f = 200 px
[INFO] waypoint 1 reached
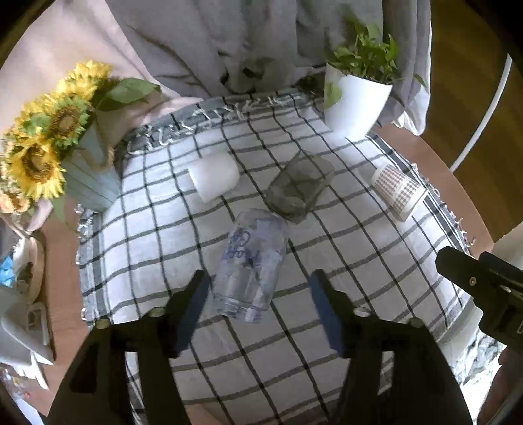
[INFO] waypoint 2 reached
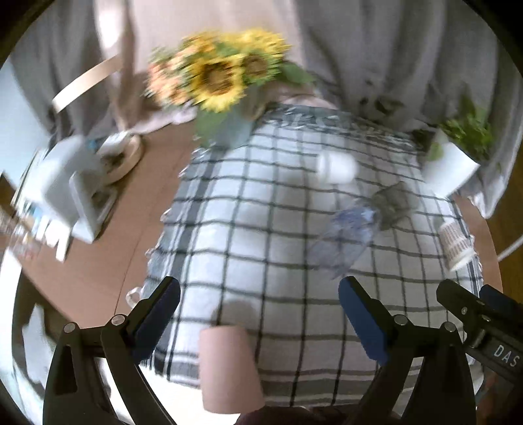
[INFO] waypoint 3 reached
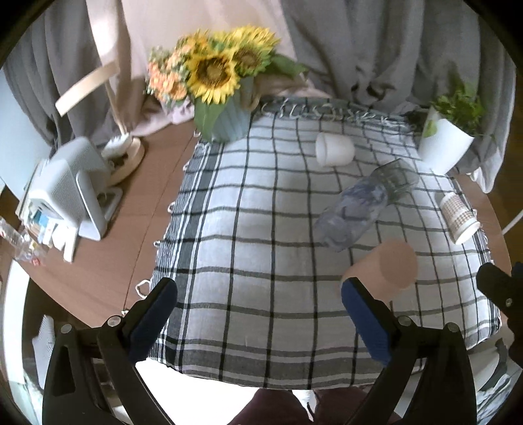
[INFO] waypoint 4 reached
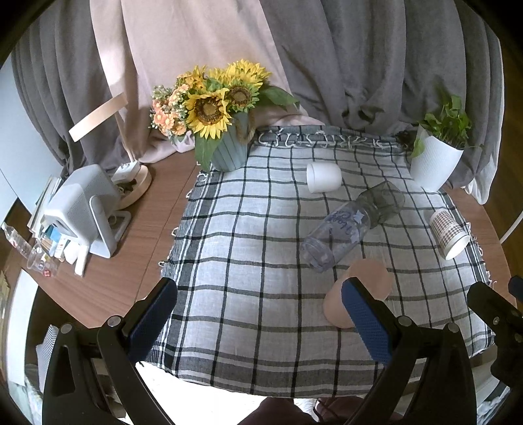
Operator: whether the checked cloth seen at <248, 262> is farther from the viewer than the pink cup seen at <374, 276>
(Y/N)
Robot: Y
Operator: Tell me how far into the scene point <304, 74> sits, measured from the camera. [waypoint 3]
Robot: 39 cm
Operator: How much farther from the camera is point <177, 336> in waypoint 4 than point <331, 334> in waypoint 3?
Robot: 4 cm
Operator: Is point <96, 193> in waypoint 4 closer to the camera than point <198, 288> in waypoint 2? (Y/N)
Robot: N
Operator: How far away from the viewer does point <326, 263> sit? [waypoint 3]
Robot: 28 cm
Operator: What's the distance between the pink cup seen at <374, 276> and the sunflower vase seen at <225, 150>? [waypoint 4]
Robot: 40 cm
